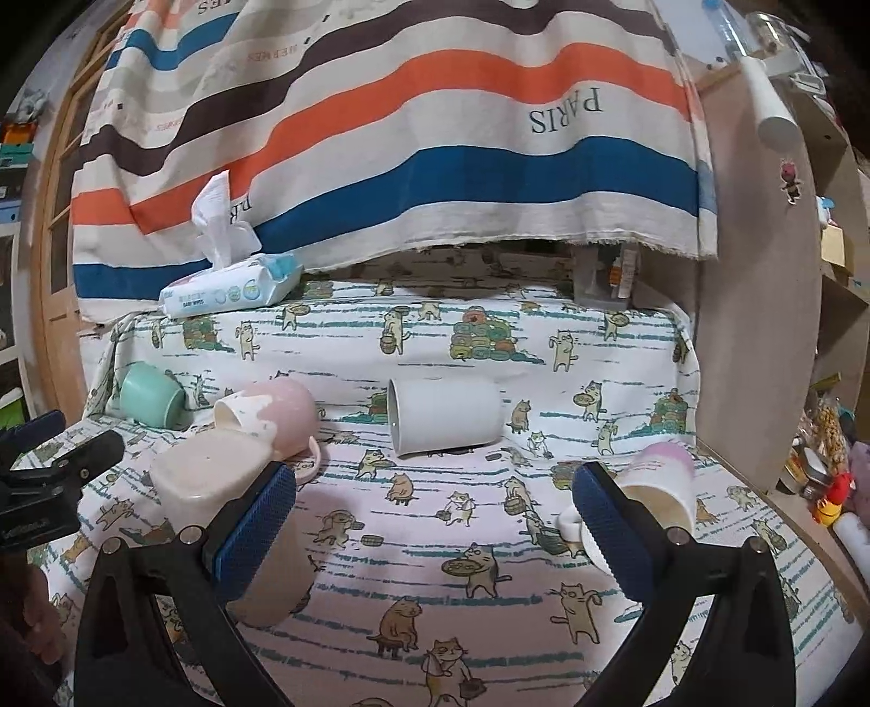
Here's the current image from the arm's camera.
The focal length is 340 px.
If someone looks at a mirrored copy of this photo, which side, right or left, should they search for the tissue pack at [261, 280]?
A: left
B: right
B
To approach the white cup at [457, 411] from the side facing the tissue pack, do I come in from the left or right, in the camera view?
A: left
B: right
A
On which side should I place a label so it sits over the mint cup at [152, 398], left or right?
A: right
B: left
B
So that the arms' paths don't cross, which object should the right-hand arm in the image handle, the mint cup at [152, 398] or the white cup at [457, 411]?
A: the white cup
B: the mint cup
A
